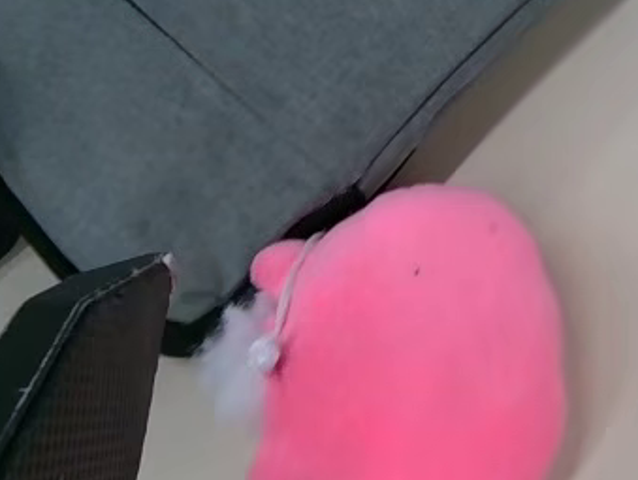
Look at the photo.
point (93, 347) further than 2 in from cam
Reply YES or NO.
YES
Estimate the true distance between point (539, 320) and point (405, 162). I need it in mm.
79
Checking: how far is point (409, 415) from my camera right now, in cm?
17.1
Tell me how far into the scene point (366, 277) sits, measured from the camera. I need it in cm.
18.5
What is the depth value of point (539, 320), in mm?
178
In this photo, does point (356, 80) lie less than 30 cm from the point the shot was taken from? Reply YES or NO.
YES
